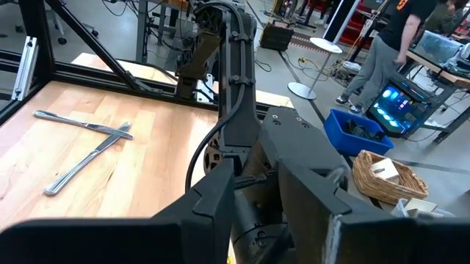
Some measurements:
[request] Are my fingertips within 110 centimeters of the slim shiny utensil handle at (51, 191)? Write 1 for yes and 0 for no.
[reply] 1
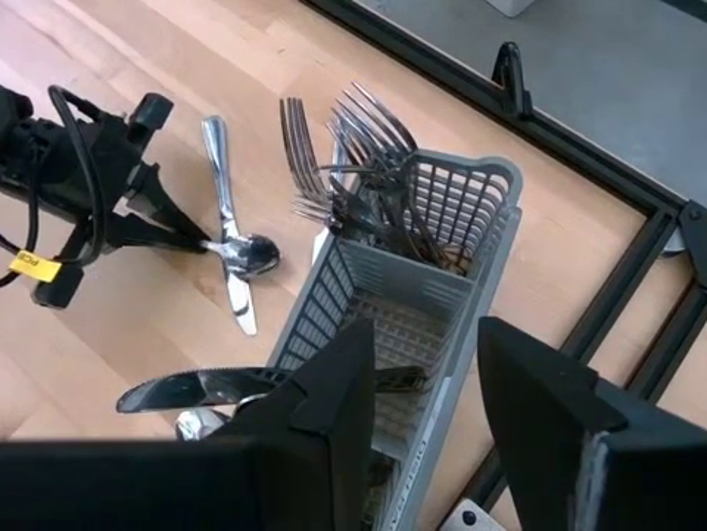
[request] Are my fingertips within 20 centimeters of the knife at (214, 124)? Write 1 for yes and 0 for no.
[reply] 0
